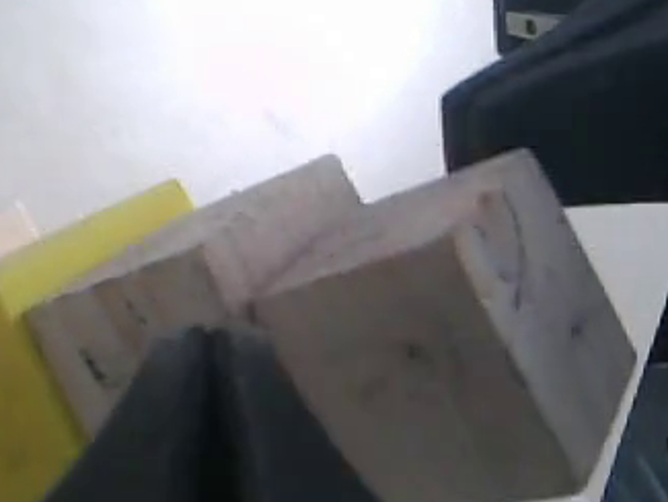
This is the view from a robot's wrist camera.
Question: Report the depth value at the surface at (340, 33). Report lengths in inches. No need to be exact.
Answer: Roughly 22 in

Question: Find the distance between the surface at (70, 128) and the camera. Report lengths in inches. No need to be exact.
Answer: Roughly 15 in

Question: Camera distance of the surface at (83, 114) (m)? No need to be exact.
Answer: Roughly 0.40 m

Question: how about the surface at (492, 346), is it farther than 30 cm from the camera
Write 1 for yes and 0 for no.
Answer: 0

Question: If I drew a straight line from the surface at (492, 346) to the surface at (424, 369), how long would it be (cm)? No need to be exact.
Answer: Roughly 1 cm

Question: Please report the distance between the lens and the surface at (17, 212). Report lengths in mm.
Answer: Roughly 271 mm

